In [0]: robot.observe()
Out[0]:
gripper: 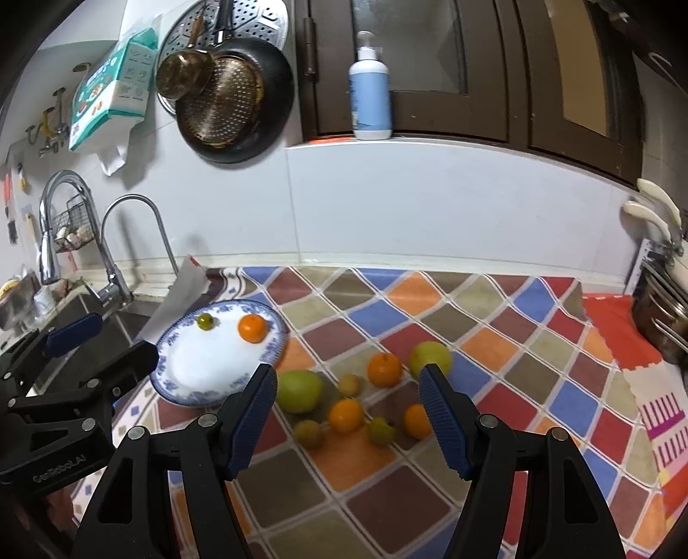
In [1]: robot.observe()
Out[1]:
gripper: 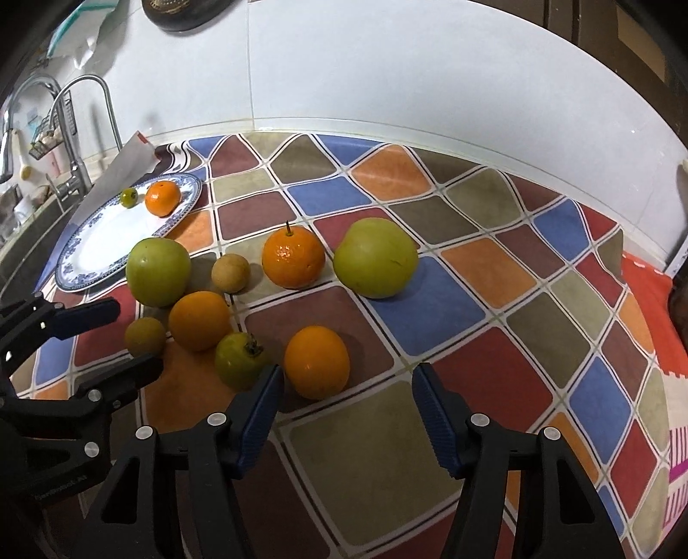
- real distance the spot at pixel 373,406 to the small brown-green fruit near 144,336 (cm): 13.6
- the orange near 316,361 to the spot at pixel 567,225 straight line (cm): 31.8
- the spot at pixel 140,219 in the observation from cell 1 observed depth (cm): 23.2
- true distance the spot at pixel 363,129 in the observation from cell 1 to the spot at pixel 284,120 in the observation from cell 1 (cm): 10.9
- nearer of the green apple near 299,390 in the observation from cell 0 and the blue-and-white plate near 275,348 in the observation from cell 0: green apple
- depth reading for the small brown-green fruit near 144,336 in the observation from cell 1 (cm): 12.1
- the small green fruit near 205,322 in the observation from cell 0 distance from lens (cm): 38.0
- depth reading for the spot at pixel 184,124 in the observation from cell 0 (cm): 31.1
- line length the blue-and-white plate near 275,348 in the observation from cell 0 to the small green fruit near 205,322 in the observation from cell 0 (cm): 14.2
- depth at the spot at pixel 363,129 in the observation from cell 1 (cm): 27.3
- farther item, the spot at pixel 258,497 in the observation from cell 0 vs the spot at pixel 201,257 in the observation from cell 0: spot at pixel 201,257 in the observation from cell 0
